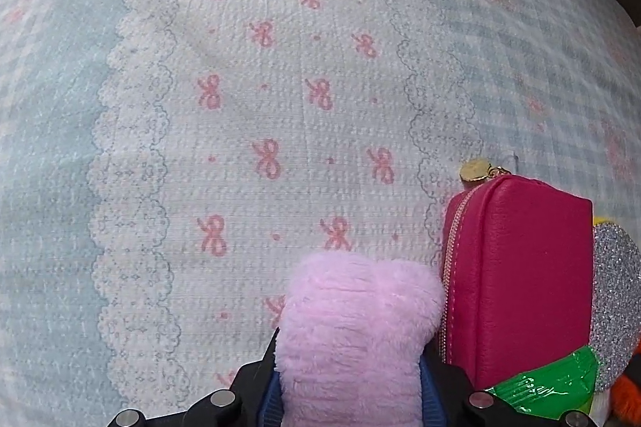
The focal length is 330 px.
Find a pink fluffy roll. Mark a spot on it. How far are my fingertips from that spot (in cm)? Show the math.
Where the fingertips would meet: pixel (353, 340), depth ≈ 13.1 cm
Pink fluffy roll: pixel (357, 323), depth ≈ 9.5 cm
Forward = object depth - fingertip depth = 9.5 - 13.1 = -3.6 cm
Right of the fingertips ≈ 0.1 cm
Down from the fingertips ≈ -1.4 cm
Distance = √(forward² + right² + down²) = √((-3.6)² + 0.1² + (-1.4)²) = 3.9 cm
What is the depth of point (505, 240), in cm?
11.2
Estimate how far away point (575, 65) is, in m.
0.180
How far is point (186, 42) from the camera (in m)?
0.115
